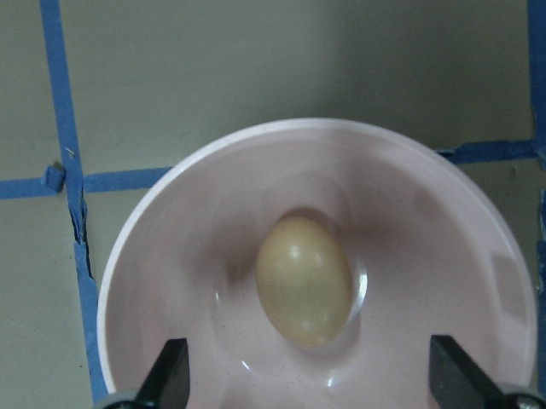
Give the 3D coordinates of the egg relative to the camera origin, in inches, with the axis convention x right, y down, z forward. 0.5, 1.3, 6.6
